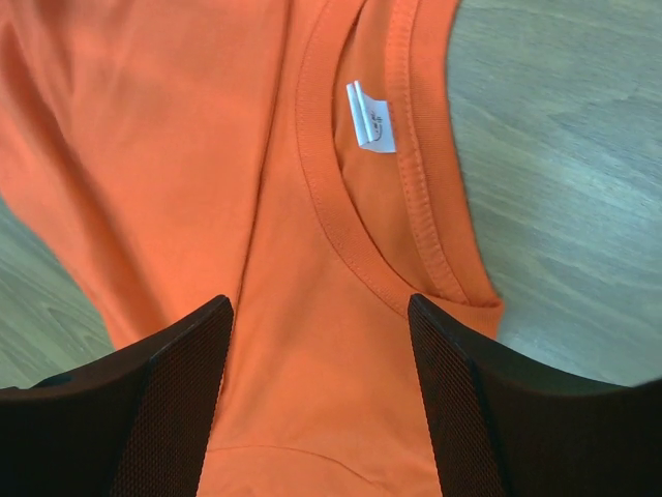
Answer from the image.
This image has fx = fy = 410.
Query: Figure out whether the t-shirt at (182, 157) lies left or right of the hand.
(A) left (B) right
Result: (A) left
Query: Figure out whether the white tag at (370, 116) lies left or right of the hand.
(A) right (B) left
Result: (A) right
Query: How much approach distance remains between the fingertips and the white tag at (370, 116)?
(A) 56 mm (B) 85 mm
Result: (B) 85 mm
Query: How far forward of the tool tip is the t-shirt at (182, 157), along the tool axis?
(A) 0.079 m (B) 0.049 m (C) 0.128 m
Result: (C) 0.128 m
